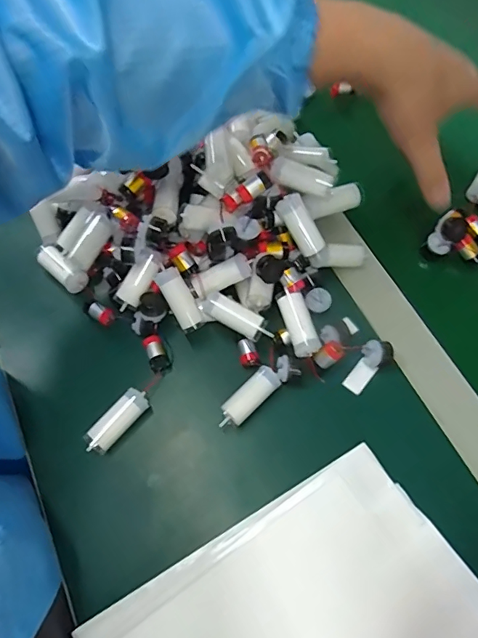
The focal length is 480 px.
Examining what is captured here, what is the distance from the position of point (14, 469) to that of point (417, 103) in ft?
1.287

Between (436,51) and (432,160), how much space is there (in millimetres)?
74

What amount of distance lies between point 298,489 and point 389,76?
0.292 m

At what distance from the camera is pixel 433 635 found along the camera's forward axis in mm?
304

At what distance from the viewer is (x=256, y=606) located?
0.327m

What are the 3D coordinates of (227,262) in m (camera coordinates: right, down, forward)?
(-0.010, -0.046, 0.393)

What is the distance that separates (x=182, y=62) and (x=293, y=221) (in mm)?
144

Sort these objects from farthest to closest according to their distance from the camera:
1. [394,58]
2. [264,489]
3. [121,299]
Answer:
1. [121,299]
2. [264,489]
3. [394,58]

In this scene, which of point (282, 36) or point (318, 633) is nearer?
point (282, 36)

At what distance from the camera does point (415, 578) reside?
321 millimetres

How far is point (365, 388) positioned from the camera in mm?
386

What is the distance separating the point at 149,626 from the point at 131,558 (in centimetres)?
4.3

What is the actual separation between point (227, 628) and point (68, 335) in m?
0.258

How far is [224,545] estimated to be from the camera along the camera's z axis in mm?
338

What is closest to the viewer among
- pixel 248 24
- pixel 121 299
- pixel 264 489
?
pixel 248 24

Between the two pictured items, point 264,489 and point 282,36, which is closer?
point 282,36

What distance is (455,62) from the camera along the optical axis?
0.338 metres

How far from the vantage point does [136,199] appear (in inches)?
16.31

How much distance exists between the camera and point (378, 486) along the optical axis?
344 mm

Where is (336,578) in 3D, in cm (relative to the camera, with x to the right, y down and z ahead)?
(6.7, 17.7, 32.9)

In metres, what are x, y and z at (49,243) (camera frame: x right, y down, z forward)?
(-0.175, -0.070, 0.446)

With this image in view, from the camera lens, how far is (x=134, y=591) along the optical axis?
1.073 ft

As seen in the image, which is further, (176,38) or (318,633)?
(318,633)
